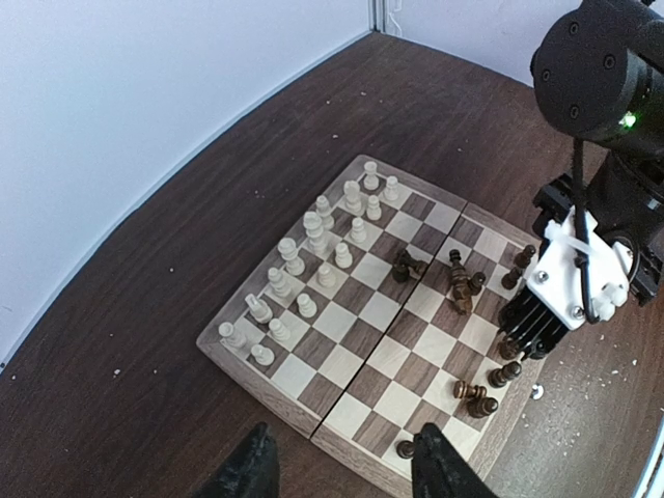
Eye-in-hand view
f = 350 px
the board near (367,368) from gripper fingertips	201 mm
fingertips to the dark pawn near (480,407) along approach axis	115 mm
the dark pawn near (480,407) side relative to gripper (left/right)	right
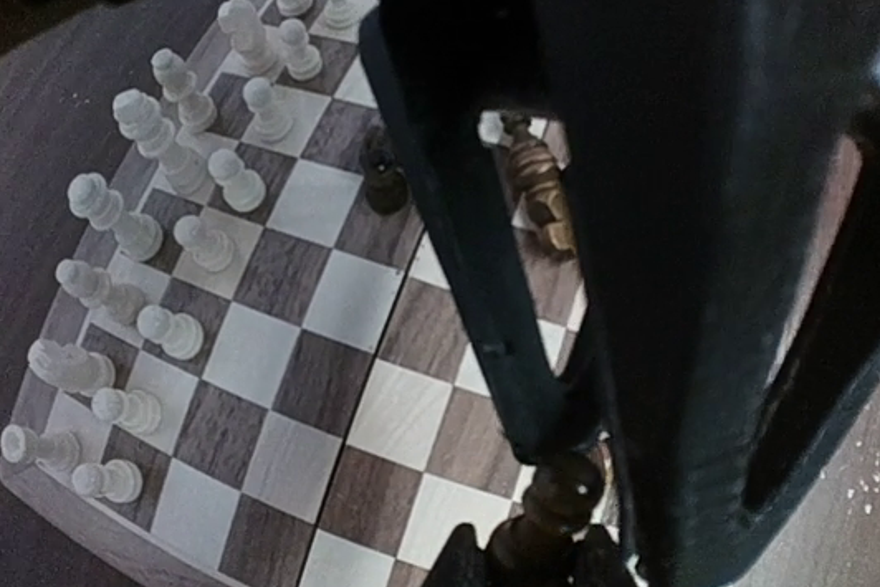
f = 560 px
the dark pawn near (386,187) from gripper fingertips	134 mm
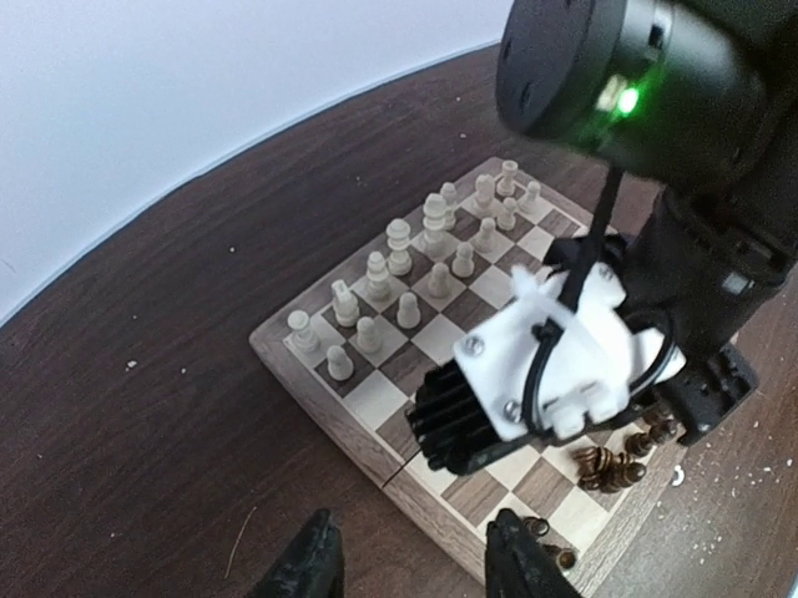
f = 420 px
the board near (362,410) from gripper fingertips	171 mm
